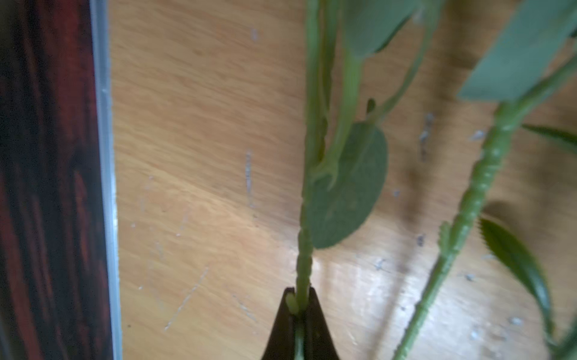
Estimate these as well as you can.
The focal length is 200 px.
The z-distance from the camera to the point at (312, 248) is 108 mm.
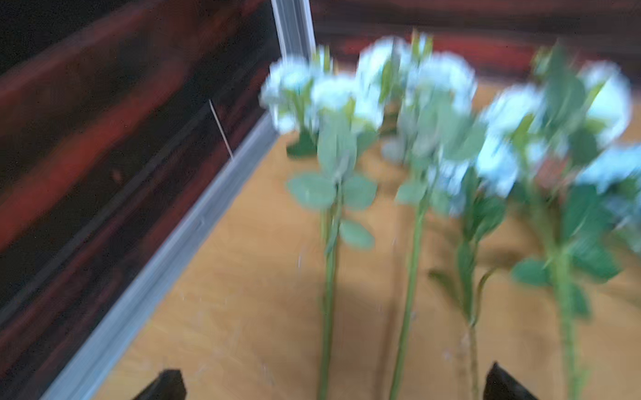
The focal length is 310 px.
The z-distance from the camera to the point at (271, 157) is 360 mm.
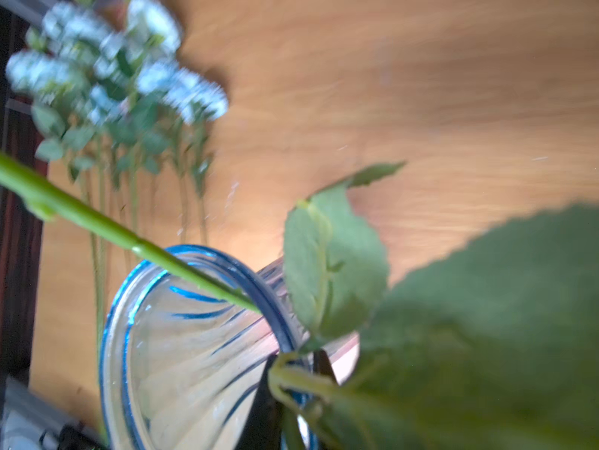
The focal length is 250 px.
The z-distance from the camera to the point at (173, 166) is 375 mm.
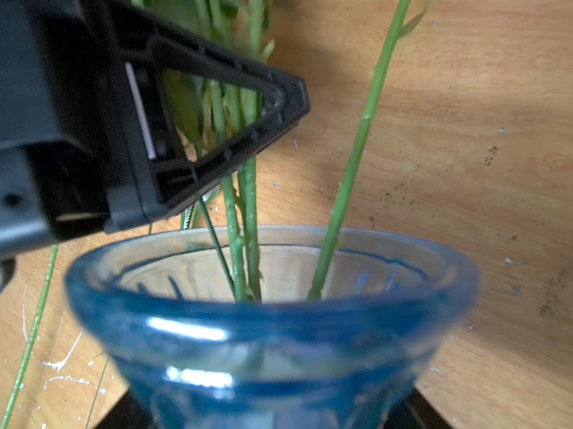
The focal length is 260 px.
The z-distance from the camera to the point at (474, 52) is 176 mm.
